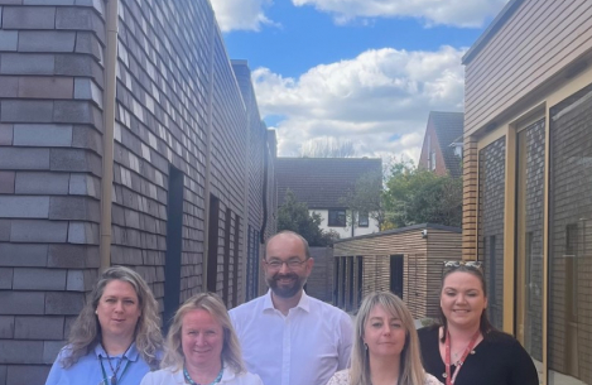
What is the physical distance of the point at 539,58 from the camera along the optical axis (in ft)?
22.2

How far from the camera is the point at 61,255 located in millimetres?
4534

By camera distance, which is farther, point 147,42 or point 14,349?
point 147,42

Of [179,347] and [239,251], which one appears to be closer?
[179,347]

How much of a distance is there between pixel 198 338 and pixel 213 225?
7921 millimetres

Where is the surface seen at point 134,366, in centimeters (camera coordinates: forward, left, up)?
(352, 64, -69)

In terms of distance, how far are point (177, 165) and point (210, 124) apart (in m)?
2.51

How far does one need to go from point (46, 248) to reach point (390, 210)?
106 feet

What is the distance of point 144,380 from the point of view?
324cm

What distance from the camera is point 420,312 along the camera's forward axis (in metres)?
19.3

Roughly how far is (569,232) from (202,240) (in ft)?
14.7

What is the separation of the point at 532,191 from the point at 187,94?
130 inches

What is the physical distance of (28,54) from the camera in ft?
15.1

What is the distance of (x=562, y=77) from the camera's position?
6368 millimetres

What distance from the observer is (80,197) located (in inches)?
179

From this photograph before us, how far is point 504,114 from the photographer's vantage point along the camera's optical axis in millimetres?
8010

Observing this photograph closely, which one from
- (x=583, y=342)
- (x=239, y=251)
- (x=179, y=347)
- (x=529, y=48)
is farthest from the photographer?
(x=239, y=251)

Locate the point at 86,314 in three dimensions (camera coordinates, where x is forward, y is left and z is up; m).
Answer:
(3.55, 0.84, -0.49)

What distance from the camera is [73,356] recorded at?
11.5ft

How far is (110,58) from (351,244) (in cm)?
2809

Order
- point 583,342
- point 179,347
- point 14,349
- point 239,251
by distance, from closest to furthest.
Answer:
1. point 179,347
2. point 14,349
3. point 583,342
4. point 239,251

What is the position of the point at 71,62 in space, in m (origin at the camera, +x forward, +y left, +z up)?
(4.60, 1.16, 0.67)

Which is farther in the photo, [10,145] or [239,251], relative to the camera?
[239,251]
